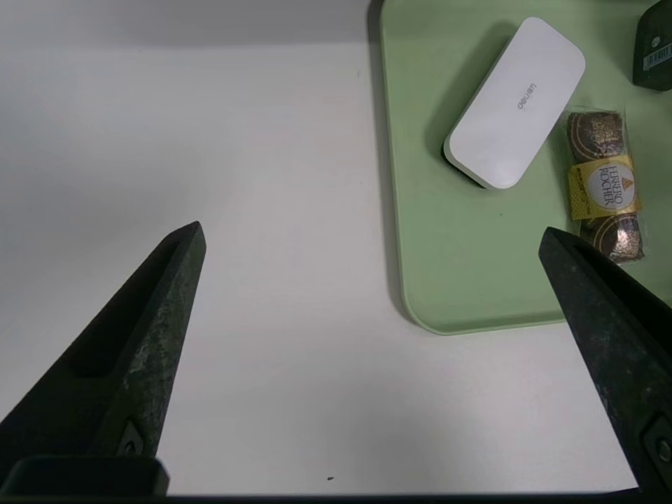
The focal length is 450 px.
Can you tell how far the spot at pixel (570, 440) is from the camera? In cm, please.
Roughly 35.4cm.

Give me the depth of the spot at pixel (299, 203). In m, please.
It's roughly 0.330m from the lens.

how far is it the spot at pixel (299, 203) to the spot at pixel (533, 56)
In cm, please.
Roughly 20.2cm in a straight line.

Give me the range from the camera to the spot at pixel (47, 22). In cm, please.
About 30.9cm.

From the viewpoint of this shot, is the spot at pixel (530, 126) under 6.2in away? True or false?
false

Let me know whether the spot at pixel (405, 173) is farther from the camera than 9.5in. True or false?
true

